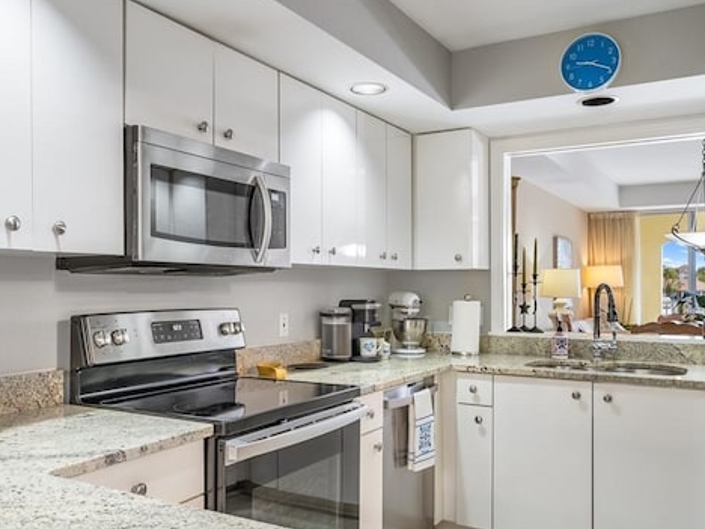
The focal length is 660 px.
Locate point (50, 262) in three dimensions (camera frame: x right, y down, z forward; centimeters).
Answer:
(-93, 0, 204)

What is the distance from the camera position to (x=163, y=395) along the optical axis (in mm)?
2227

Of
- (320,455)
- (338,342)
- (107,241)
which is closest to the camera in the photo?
(107,241)

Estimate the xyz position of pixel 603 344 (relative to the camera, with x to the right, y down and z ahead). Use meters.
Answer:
(1.26, 0.40, 3.32)

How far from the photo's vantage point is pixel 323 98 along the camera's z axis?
9.30ft

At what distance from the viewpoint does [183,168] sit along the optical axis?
2017 mm

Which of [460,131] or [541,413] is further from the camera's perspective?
[460,131]

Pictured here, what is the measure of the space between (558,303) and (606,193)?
3569 millimetres

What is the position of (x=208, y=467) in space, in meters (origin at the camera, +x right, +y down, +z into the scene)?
(-0.38, 0.53, 1.73)

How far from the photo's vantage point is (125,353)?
7.09 feet

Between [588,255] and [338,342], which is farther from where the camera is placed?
[588,255]

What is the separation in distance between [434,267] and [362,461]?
1369 millimetres

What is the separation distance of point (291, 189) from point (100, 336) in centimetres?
93

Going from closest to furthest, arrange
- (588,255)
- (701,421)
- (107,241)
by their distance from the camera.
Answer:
(107,241)
(701,421)
(588,255)

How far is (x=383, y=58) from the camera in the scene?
2.52m

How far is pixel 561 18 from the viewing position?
8.97ft

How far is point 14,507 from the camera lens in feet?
3.58

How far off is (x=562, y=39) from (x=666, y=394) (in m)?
1.55

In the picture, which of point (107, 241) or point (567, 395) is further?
point (567, 395)

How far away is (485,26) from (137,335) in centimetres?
190

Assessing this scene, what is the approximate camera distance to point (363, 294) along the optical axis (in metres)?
3.65

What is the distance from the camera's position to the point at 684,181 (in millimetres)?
7402

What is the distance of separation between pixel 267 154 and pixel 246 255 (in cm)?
44
